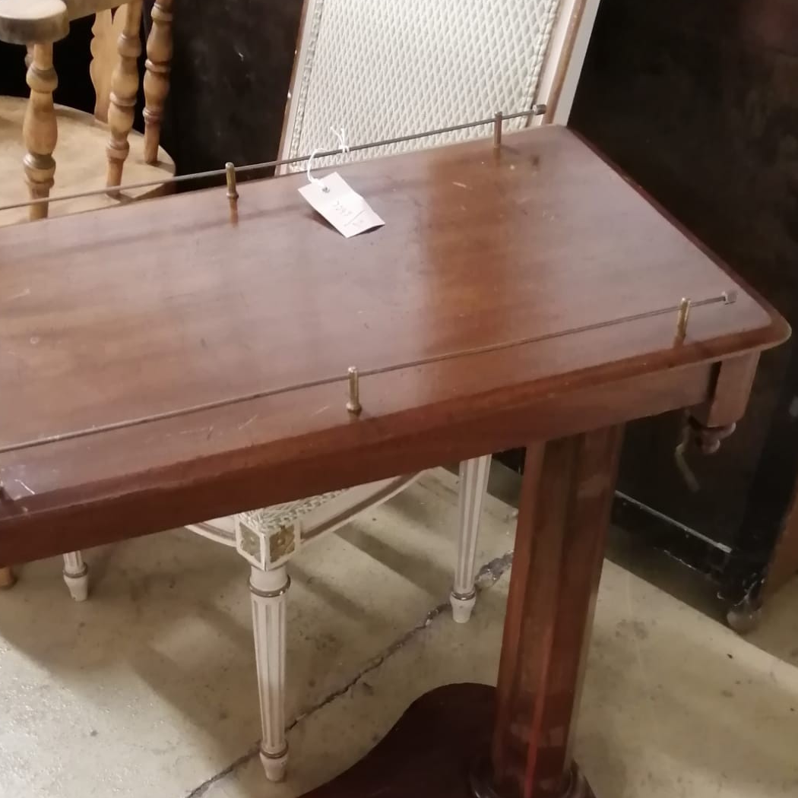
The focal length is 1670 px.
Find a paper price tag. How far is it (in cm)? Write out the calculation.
Pixel: (340, 205)
Edges: (306, 184), (373, 227)
Size in pixels = √((373 − 306)² + (227 − 184)²) = 80 px
Actual size ≈ 7.4 cm
Distance from the camera = focal length × actual size ÷ size in pixels = 1670 × 7.4 ÷ 80 = 154.5 cm
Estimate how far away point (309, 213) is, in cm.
156.6
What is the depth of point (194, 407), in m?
1.337
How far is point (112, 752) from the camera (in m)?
1.985
